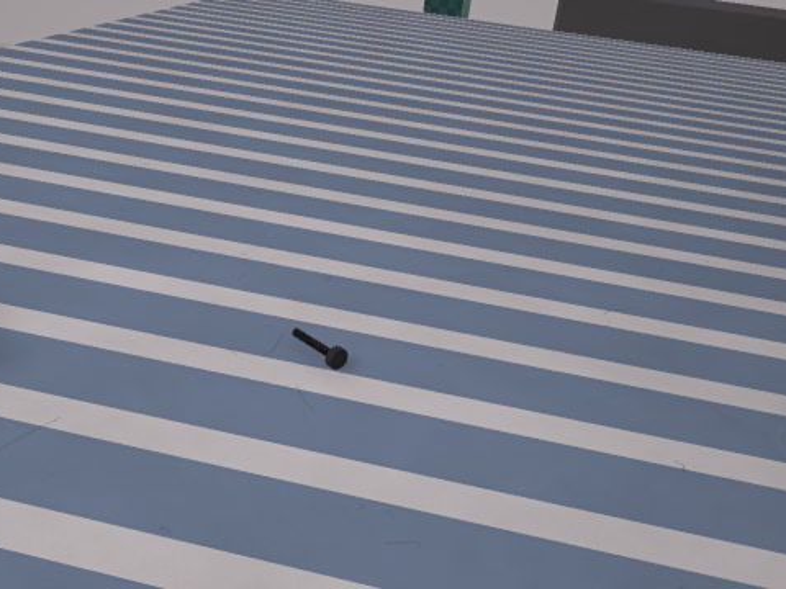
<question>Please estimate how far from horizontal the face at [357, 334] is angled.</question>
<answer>0°.</answer>
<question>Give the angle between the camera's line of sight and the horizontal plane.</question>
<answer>23°.</answer>
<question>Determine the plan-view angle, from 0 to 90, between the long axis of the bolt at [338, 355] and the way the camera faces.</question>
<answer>48°.</answer>
